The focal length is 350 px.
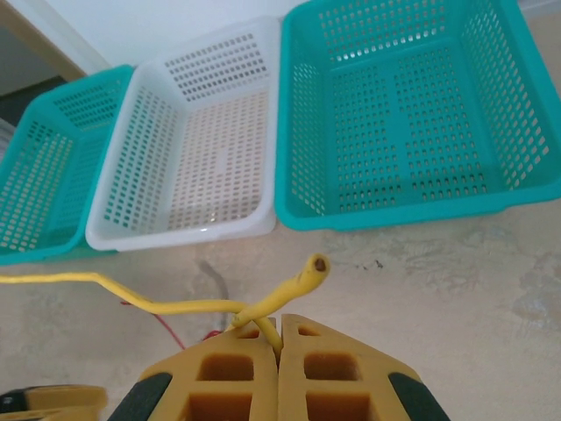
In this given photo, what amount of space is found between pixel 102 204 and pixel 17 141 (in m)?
0.321

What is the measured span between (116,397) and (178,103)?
0.474 meters

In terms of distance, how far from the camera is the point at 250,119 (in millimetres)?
568

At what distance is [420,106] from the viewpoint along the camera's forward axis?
46.3 cm

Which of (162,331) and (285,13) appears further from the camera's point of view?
(285,13)

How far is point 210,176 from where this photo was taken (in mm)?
546

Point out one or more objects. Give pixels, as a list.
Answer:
- yellow cable (175, 307)

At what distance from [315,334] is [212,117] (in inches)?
22.51

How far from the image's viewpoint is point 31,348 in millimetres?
538

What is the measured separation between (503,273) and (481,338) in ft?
0.228

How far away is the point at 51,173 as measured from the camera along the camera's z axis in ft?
2.213

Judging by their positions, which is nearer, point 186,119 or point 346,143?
point 346,143

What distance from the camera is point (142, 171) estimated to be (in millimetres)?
535

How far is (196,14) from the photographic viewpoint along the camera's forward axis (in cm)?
58.3

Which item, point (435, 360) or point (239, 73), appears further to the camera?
point (239, 73)

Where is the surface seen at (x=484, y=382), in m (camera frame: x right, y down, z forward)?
(0.190, 0.161, 0.315)

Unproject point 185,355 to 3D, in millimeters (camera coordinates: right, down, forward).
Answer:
(-19, 30, 71)

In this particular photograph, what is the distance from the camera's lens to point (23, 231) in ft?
2.000
